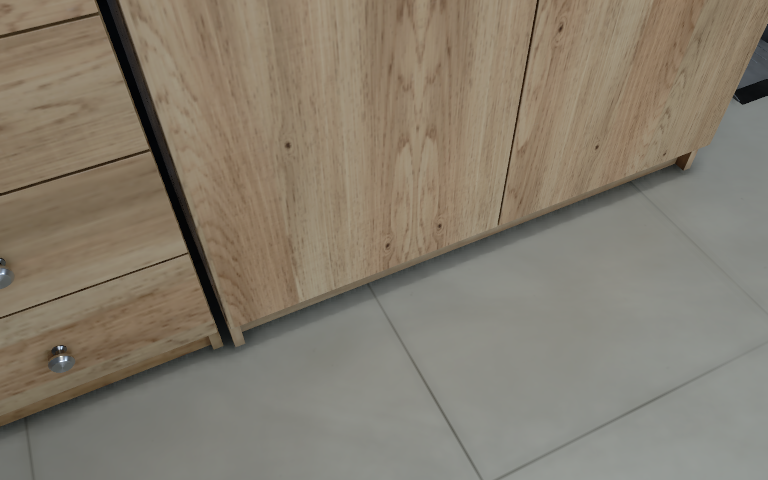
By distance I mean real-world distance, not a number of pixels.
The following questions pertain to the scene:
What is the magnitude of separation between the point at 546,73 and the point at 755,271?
59.9cm

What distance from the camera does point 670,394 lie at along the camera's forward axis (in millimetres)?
1063

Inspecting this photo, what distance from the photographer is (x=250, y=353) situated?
1.121 meters

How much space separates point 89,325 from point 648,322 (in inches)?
35.49

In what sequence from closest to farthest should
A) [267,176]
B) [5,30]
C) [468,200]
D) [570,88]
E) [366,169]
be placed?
1. [5,30]
2. [267,176]
3. [366,169]
4. [570,88]
5. [468,200]

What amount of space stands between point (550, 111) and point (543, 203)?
22.3cm

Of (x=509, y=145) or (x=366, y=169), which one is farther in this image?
(x=509, y=145)

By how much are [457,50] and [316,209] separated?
0.960 feet

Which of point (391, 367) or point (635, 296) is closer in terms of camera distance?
point (391, 367)

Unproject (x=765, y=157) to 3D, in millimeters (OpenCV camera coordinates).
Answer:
(820, -177, 1422)

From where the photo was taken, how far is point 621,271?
1226 millimetres

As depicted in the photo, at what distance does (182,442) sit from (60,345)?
237 mm

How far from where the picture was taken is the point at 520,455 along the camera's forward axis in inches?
39.37

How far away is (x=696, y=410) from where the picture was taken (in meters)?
1.044

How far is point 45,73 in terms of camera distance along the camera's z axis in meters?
0.654

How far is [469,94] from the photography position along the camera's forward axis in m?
0.922

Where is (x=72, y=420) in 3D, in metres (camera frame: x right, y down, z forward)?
(-0.492, 0.285, 1.045)

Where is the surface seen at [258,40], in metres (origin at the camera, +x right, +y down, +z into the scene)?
(-0.136, -0.217, 0.719)

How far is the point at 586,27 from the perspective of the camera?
933 millimetres

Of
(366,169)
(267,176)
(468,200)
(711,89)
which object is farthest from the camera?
(711,89)

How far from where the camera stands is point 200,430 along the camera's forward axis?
1032 mm

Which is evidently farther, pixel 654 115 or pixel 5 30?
pixel 654 115

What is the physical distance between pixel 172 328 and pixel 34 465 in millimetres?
290
